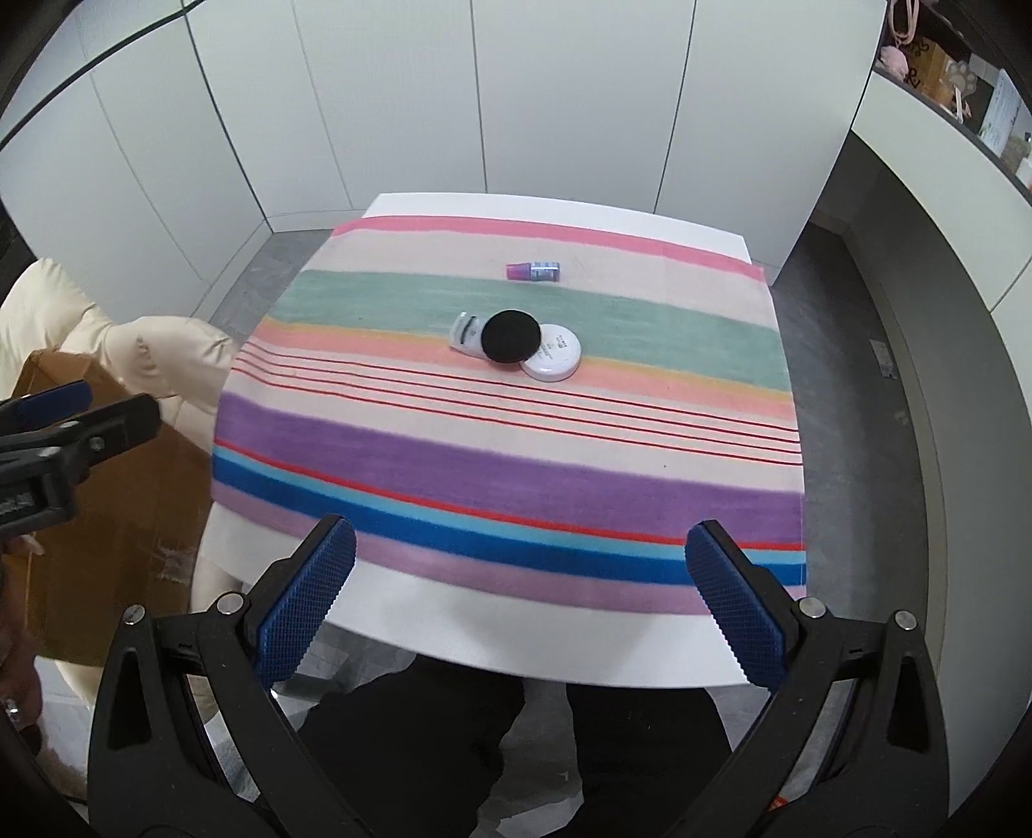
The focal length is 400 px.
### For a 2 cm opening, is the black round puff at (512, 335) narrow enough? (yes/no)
no

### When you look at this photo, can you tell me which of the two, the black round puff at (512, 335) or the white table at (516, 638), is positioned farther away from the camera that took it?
the black round puff

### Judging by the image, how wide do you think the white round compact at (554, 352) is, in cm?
3.9 cm

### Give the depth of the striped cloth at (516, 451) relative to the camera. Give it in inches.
12.9 in

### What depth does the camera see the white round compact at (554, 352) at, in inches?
13.8 in

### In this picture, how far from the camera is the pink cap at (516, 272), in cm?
41.1 cm

